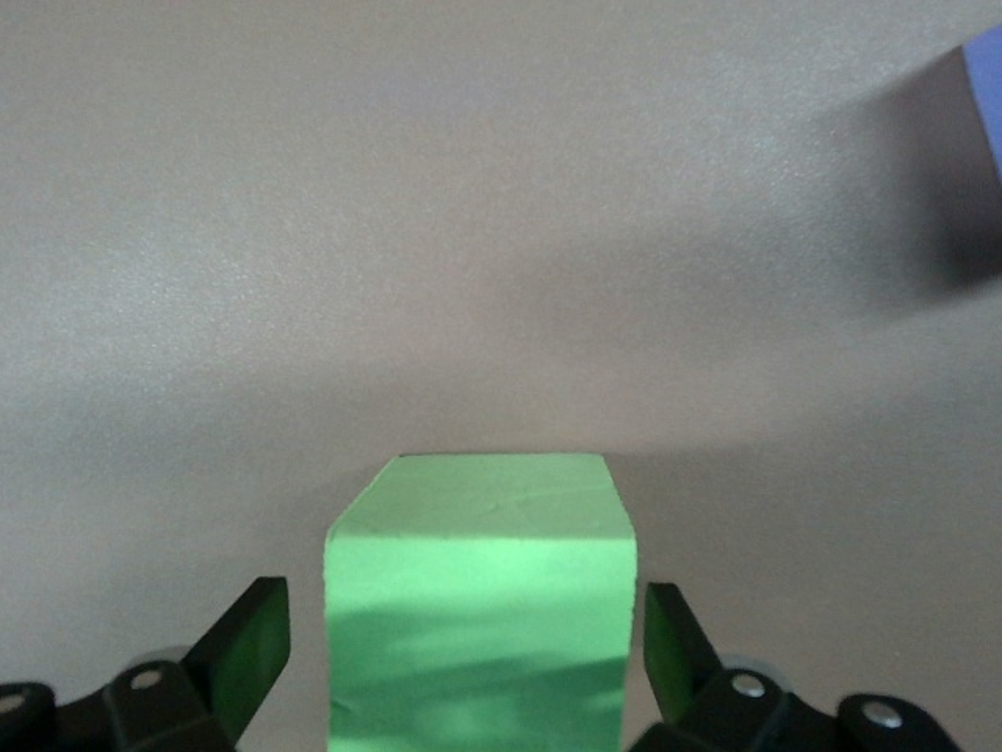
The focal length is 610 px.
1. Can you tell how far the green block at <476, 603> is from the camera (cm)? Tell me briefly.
Relative to the camera, the green block at <476, 603> sits at a depth of 11.3 centimetres.
